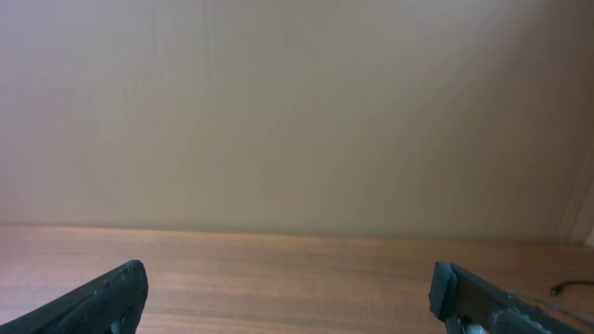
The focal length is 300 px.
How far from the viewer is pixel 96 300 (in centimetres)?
7.1

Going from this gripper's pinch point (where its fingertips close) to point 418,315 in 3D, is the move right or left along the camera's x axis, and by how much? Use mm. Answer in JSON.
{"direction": "right", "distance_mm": 187}

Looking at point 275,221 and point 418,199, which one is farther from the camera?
point 275,221

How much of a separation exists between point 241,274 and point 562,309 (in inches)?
20.23

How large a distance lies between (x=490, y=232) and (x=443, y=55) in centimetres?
38.3

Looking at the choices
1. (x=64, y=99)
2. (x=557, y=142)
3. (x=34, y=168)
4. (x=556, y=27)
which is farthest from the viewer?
(x=34, y=168)

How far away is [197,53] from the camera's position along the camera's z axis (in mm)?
556

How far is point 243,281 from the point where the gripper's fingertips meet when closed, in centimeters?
47.2

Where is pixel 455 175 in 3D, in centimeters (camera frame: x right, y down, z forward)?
(32.1, 1.9, 59.5)

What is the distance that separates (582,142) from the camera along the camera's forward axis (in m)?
0.552

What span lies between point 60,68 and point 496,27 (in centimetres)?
80.5

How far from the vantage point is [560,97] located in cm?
53.0

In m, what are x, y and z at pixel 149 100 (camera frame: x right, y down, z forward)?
(-0.287, -0.131, 0.596)

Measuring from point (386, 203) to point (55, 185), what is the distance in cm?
74.4

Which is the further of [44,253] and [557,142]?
[44,253]

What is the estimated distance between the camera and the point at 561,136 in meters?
0.552

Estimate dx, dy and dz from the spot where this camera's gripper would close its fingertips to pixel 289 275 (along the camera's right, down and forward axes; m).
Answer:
(-0.008, 0.161, 0.446)

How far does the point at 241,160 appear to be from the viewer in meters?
0.625

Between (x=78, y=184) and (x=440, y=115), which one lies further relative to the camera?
(x=78, y=184)

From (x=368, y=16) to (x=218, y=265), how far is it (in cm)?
52.3

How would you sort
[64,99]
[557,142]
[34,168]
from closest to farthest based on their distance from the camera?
[557,142] < [64,99] < [34,168]

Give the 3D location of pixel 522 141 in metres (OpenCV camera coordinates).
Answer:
(0.430, -0.047, 0.561)

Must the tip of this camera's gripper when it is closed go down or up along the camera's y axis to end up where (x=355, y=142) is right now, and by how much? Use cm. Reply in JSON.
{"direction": "up", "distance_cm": 8.2}

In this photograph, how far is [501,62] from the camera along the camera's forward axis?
20.41 inches

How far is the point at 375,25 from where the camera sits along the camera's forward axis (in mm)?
515

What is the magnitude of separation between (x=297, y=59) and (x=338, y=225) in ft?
1.158

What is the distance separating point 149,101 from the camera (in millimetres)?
597
